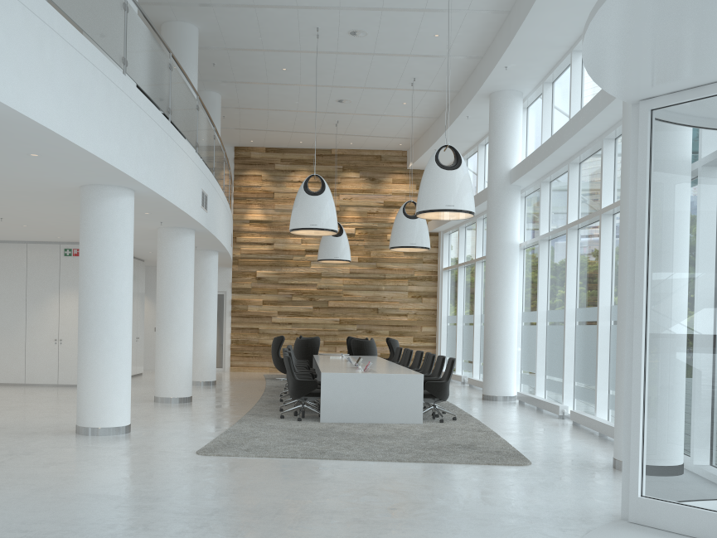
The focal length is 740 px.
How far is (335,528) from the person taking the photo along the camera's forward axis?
4996 mm

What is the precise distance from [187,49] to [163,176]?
13.9ft

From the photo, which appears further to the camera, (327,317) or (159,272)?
(327,317)

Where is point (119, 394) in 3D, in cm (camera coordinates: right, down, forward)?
(-299, 156, 902)

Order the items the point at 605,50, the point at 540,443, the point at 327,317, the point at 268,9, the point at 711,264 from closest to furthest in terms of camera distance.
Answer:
the point at 605,50
the point at 711,264
the point at 540,443
the point at 268,9
the point at 327,317

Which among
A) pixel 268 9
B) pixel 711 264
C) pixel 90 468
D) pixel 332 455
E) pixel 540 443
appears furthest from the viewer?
pixel 268 9

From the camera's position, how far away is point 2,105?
587 centimetres

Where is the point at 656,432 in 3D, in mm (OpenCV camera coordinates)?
(2165, 1186, 5313)

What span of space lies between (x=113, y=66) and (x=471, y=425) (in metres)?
6.66

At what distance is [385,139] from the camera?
21.1 m

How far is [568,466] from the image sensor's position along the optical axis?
7612 mm

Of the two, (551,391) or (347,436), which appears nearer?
(347,436)

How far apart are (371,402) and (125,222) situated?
424 centimetres

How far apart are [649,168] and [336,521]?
136 inches

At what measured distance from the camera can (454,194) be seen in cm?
1069

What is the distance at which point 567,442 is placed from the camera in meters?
9.29

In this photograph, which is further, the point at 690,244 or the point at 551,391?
the point at 551,391

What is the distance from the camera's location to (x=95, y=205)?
9065 mm

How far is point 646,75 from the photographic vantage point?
508 centimetres

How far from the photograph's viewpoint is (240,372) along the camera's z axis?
2137 cm

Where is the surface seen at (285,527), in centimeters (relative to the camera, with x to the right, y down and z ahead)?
(-51, 180, 498)

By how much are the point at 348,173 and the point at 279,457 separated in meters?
15.4

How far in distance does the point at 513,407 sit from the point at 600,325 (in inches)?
126
